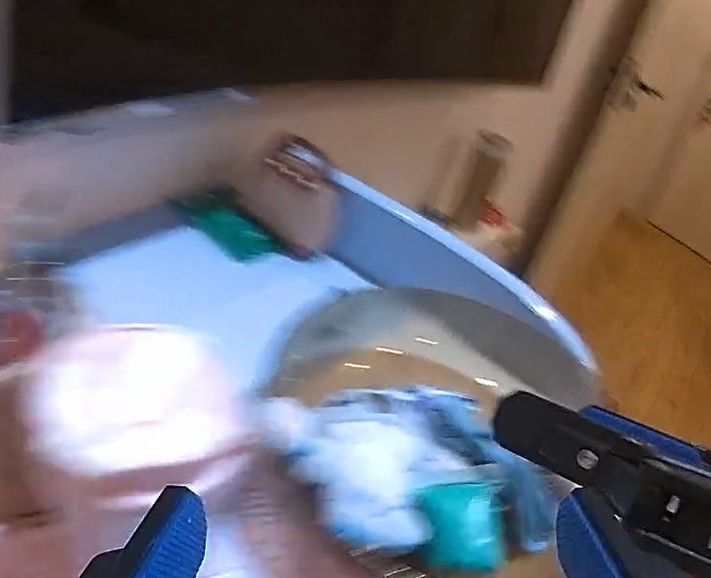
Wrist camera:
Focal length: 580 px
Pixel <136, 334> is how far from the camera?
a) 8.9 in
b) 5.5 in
a)
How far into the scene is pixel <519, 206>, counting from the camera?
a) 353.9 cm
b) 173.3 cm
b)
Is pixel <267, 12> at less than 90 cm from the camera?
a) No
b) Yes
b)
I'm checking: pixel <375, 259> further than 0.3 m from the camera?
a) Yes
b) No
a)
